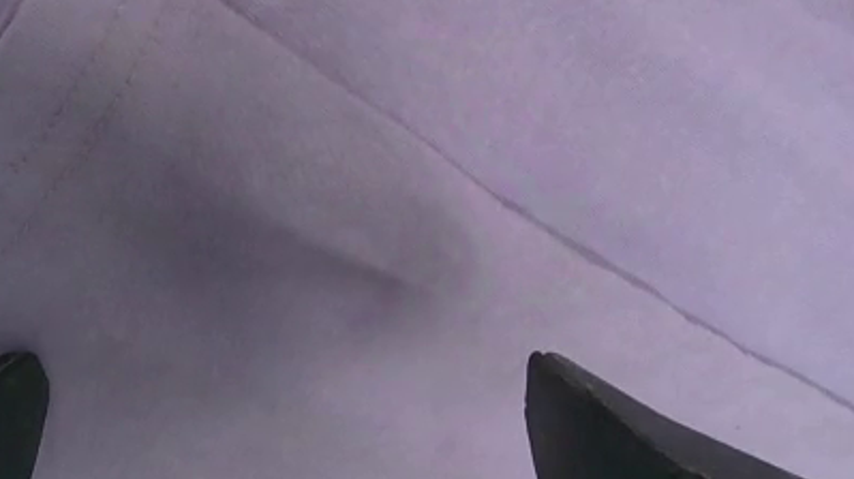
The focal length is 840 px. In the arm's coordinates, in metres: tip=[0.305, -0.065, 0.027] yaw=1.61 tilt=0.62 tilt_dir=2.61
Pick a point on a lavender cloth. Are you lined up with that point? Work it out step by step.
Lavender cloth: at (405, 54)
Spot straight below the gripper: (246, 325)
Offset right in the image ~ 0.033 m
Offset up in the image ~ 0.052 m
Image right, in the arm's axes = (cos(yaw), sin(yaw)) = (cos(1.61), sin(1.61)) = (-0.039, 0.999)
Image up, in the arm's axes = (-sin(yaw), cos(yaw)) = (-0.999, -0.039)
Move = offset right * image right + offset up * image up = 0.033 * (-0.039, 0.999) + 0.052 * (-0.999, -0.039) = (-0.053, 0.031) m
Goal = tip + move = (0.305, -0.065) + (-0.053, 0.031) = (0.252, -0.034) m
Distance to move = sqrt((-0.053)**2 + 0.031**2) = 0.061 m
Lined up (within 0.02 m)? 0.061 >= 0.02, so no
